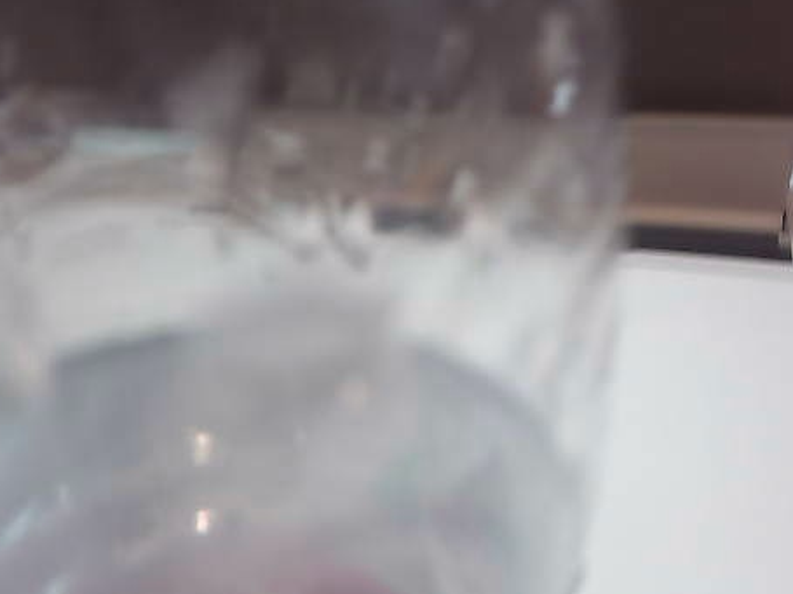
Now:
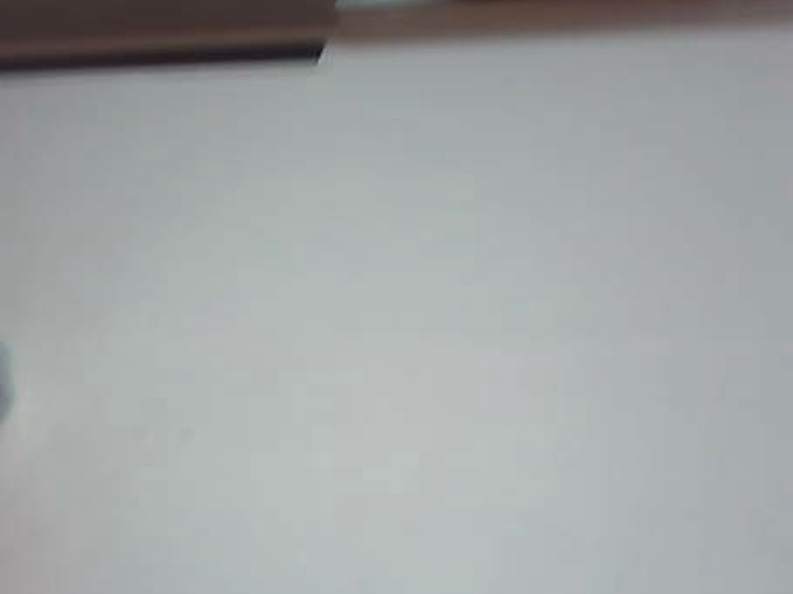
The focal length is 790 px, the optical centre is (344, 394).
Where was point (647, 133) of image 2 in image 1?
out of view
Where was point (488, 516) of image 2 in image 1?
out of view
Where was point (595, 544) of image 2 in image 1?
out of view
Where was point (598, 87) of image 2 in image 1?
out of view
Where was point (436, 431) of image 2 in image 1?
out of view
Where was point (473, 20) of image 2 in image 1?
out of view
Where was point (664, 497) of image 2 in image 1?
out of view
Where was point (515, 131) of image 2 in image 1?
out of view
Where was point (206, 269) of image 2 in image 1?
out of view
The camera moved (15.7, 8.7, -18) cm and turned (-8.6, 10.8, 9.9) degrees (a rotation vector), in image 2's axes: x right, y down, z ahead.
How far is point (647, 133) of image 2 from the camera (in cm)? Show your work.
Same point in image 1: out of view, so can't triangulate
Depth by eye ≈ 46.2 cm
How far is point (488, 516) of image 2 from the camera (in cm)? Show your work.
Same point in image 1: out of view, so can't triangulate
Depth by eye ≈ 25.8 cm
